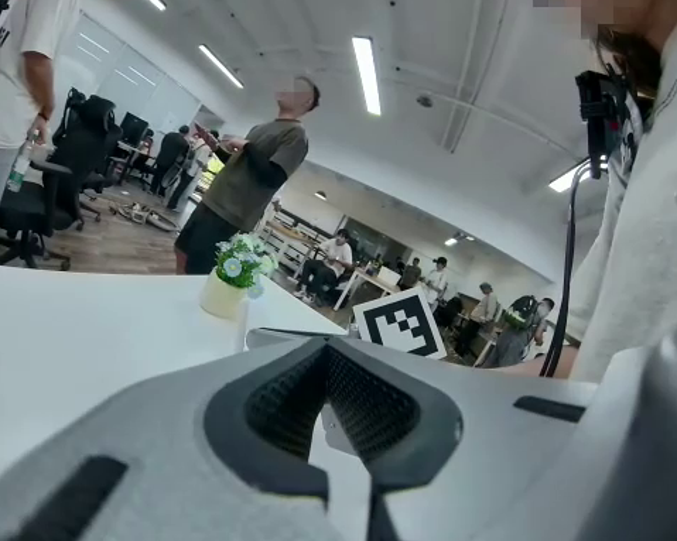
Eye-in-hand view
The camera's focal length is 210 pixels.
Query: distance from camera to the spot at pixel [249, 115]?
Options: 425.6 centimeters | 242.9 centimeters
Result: 425.6 centimeters
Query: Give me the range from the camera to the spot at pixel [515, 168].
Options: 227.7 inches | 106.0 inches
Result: 106.0 inches
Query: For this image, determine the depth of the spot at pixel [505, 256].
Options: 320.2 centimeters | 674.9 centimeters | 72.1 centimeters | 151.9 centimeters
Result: 320.2 centimeters
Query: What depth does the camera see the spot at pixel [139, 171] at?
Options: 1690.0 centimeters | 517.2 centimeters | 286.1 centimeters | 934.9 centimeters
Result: 286.1 centimeters
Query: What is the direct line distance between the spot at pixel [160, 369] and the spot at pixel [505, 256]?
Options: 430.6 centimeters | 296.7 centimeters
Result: 430.6 centimeters
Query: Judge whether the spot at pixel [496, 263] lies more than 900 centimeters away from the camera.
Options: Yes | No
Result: No
